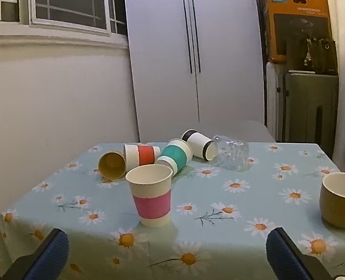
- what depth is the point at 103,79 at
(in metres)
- 1.557 metres from the camera.
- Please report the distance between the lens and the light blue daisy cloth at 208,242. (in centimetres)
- It's 34.6 centimetres away.
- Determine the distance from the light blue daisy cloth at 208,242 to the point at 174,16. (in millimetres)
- Around 1753 millimetres.
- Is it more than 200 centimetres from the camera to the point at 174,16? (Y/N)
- N.
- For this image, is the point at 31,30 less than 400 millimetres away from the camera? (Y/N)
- N.
